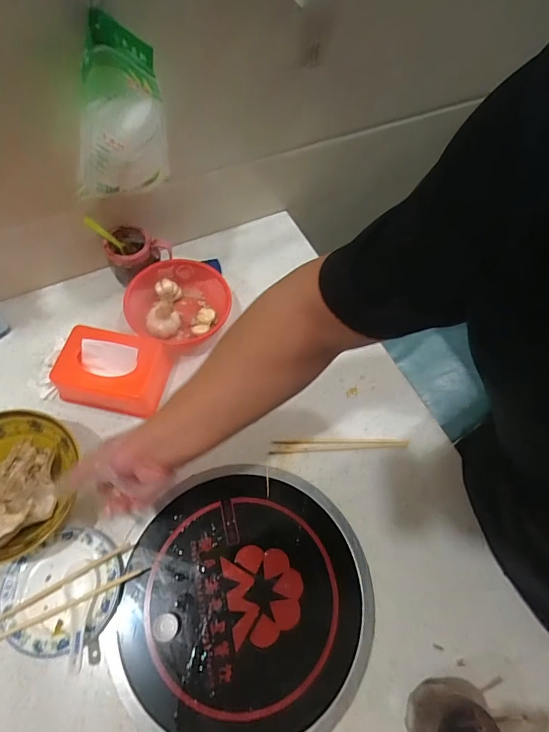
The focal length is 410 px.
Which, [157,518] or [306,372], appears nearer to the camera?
[306,372]

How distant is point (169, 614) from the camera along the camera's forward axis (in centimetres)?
54.3

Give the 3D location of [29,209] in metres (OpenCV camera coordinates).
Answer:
(-0.389, -0.249, 0.652)

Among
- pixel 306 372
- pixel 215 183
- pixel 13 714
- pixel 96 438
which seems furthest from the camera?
pixel 215 183

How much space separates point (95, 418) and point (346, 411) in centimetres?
41.4

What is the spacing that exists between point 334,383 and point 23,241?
0.59 metres

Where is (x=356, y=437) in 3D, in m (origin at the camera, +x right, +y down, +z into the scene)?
(0.136, 0.118, 0.681)

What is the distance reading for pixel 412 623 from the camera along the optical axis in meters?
0.56

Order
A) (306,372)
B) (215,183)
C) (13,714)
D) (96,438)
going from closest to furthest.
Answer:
(306,372)
(13,714)
(96,438)
(215,183)

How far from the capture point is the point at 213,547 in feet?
1.93

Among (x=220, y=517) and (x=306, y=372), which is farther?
(x=220, y=517)

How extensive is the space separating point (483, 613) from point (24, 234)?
2.991 feet

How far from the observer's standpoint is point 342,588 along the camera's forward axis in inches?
22.70

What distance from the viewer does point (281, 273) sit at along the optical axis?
83.7 cm

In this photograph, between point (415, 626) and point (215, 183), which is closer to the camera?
point (415, 626)

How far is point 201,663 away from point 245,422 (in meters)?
0.34

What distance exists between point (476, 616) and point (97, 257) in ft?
2.73

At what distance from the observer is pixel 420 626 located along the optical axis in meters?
0.56

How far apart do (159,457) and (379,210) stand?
0.98 metres

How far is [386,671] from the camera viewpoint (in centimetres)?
53.6

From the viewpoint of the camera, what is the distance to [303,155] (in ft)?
2.64

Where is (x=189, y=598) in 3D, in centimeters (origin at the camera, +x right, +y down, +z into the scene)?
(-11.5, 31.4, 55.6)

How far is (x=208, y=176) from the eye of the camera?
766 mm
